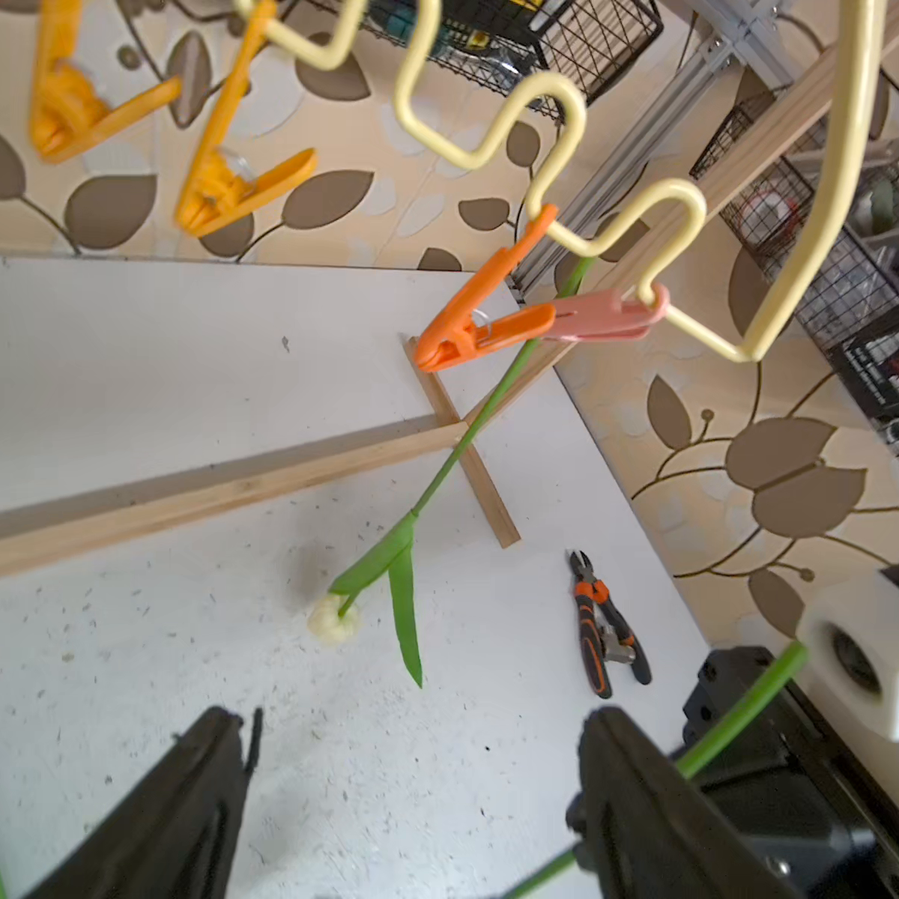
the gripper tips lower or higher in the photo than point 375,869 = Higher.
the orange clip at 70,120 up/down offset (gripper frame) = Up by 103 mm.
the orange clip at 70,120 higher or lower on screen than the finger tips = Higher.
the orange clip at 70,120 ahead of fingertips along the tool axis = 126 mm.
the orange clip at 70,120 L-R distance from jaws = Left by 111 mm.
